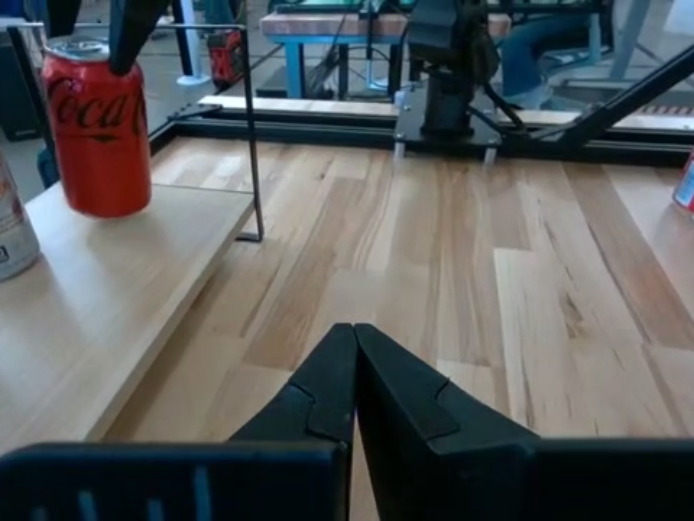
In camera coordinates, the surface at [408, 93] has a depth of 69.7 cm.
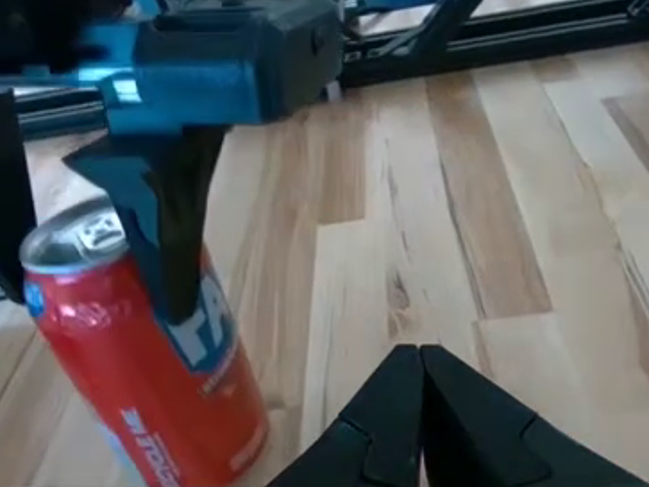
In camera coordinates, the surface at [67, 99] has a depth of 62.4 cm.
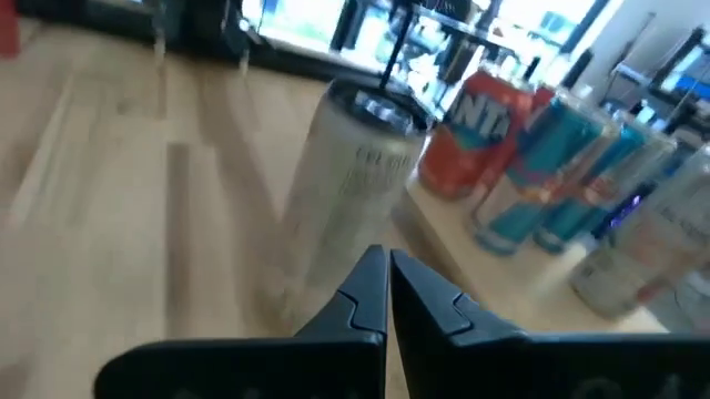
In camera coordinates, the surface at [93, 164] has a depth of 28.4 cm.
